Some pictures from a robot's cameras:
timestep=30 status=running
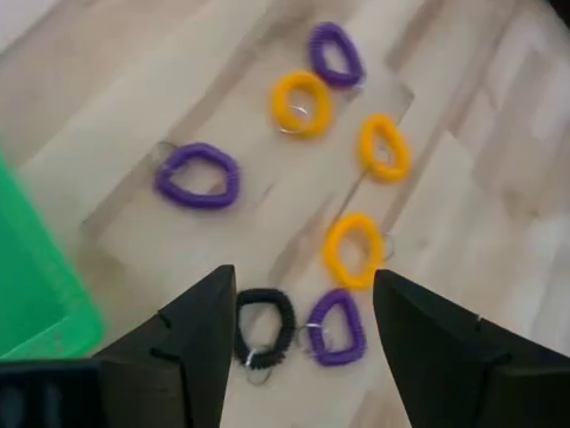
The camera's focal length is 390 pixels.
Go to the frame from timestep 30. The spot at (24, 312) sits 19.5 centimetres from the camera.
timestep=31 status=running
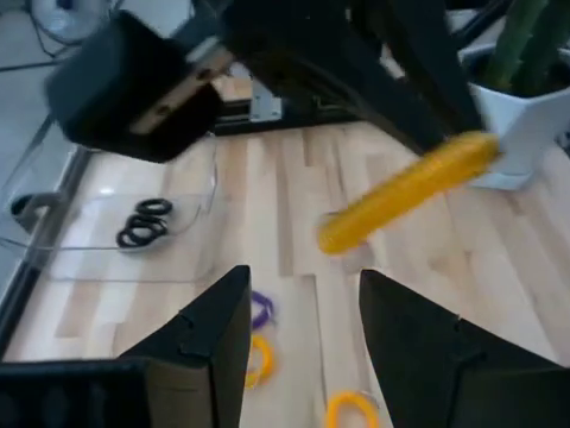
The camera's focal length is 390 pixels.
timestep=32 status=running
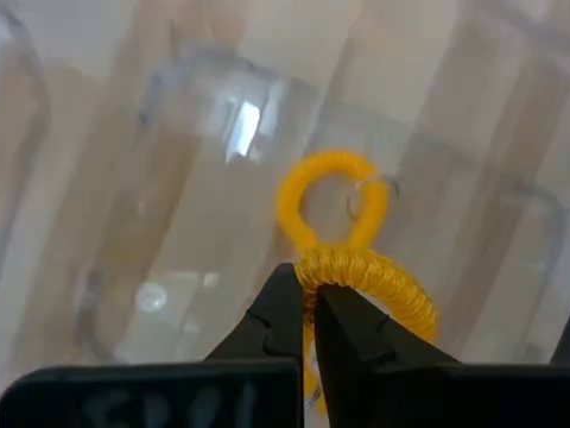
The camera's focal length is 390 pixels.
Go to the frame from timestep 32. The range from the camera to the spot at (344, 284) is 9.5 centimetres.
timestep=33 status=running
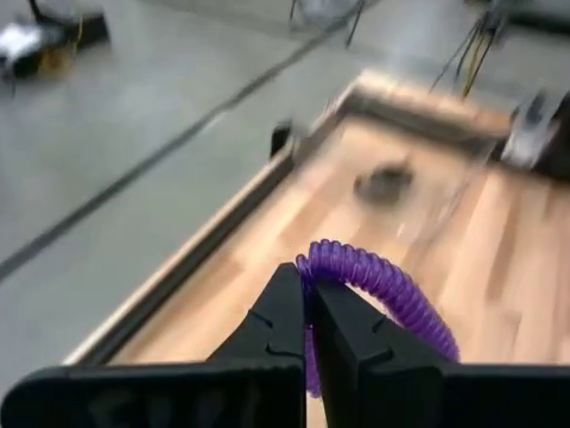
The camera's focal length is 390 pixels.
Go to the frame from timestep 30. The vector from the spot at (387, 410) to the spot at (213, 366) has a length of 25.3 centimetres.
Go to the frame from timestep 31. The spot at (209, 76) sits 13.2 centimetres from the camera.
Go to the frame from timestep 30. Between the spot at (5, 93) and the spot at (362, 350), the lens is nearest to the spot at (5, 93).
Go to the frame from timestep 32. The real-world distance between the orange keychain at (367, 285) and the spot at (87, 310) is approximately 12.8 centimetres.
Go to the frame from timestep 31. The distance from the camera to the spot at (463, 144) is 10.2 centimetres.
